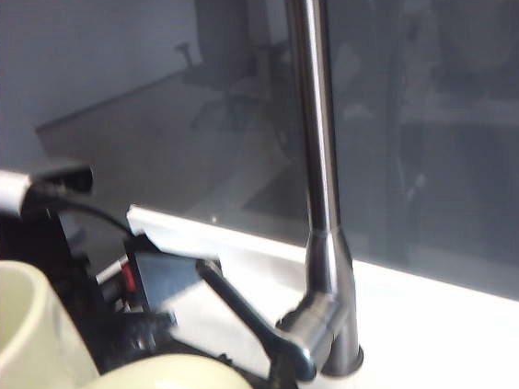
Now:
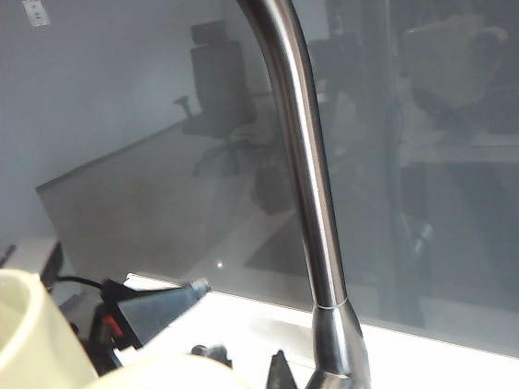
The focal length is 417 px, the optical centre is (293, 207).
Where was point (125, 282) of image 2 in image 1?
[130, 217]
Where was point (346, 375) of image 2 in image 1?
[334, 298]
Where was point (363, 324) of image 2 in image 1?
[352, 256]
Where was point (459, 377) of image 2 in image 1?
[437, 308]
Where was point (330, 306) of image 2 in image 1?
[324, 231]
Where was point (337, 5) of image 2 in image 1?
out of view
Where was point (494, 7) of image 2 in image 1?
out of view
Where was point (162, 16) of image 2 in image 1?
out of view
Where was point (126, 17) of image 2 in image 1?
out of view
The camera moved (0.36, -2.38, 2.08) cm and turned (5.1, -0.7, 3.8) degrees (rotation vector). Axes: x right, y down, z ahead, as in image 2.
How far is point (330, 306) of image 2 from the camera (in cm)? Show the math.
Same point in image 1: (324, 231)
Lens distortion: small
Corrected for the turn = (324, 231) rotated by (-5.1, 0.7, -3.8) degrees = (332, 266)
Shift in y = 266 − 306 = -40 px
Pixels from centre = 266 − 207 = 59 px
Depth = (focal length × move down − pixels from centre × move ahead) ÷ shift = (417 × (-2.38) − 59 × 2.08) ÷ (-40) = (-992.46 − 122.72) ÷ (-40) = -1115.18 ÷ (-40) = 27.9 cm
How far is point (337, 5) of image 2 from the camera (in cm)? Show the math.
Same point in image 1: out of view, so can't triangulate
Depth by eye ≈ 27.3 cm
